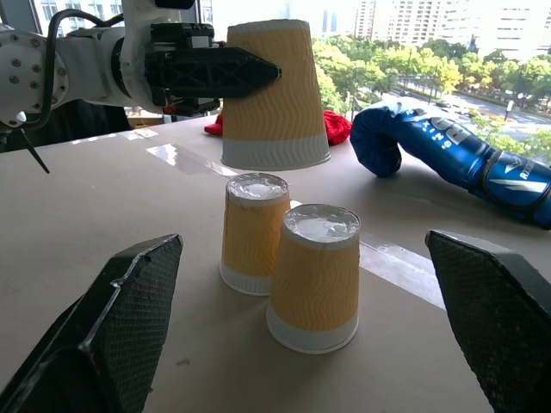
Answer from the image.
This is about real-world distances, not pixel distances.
[INFO] point (238, 46) / point (217, 94) distance: 32 mm
[INFO] farther from viewpoint point (16, 305) vs point (238, 46): point (16, 305)
[INFO] range to point (79, 71): 265 mm
[INFO] depth reading for point (217, 94): 212 mm
[INFO] viewer distance to point (323, 360): 225 mm
[INFO] far object point (147, 311) vs point (374, 224): point (374, 224)
